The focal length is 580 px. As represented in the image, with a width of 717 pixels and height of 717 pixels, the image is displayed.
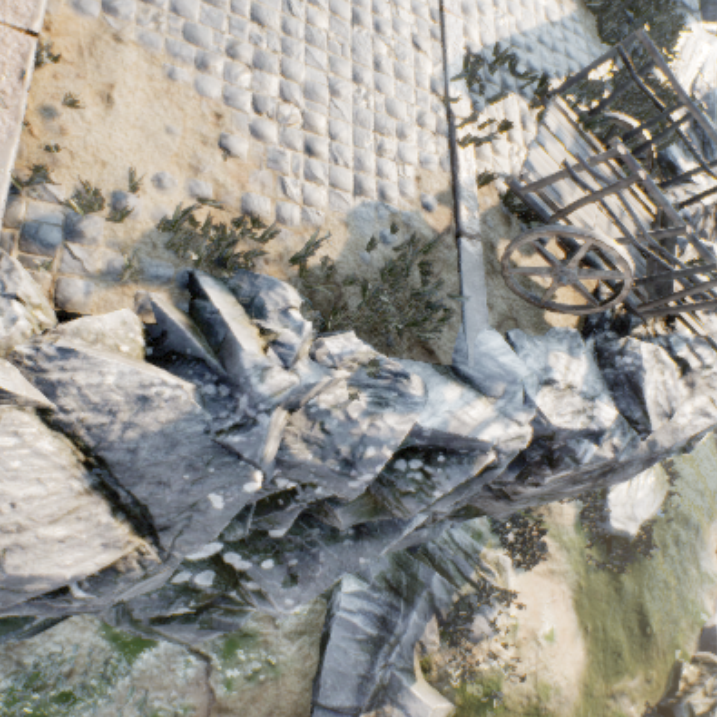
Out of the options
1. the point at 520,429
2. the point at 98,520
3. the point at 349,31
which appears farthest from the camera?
the point at 349,31

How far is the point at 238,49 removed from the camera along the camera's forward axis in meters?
5.01

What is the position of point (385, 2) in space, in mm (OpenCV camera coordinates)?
(296, -3865, 6092)

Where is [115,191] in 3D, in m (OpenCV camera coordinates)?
(-1.77, -1.23, 4.18)

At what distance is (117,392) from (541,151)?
416cm

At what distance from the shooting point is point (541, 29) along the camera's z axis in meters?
7.43

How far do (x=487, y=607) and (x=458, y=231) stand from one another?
1022 centimetres

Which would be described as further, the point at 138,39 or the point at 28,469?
the point at 138,39

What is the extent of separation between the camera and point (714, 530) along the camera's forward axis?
68.3 feet

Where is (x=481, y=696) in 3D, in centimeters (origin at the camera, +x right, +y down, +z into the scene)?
(258, 700, 1251)

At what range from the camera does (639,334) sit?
6.46m

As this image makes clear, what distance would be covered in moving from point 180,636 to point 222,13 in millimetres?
6807

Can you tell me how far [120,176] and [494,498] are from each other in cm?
542

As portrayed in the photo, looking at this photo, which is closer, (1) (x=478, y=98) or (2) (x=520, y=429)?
(2) (x=520, y=429)

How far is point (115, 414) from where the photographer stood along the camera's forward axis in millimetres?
3652

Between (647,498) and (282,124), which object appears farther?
(647,498)

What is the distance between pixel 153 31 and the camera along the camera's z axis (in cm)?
464

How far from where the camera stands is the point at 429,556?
12569 mm

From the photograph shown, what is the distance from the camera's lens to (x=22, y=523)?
11.0 feet

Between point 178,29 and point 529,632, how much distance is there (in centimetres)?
1402

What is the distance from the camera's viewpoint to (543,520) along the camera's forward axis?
50.6ft

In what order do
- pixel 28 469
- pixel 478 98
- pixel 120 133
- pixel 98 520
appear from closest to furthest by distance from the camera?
pixel 28 469 < pixel 98 520 < pixel 120 133 < pixel 478 98

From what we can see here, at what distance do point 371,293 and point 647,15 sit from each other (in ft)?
22.9
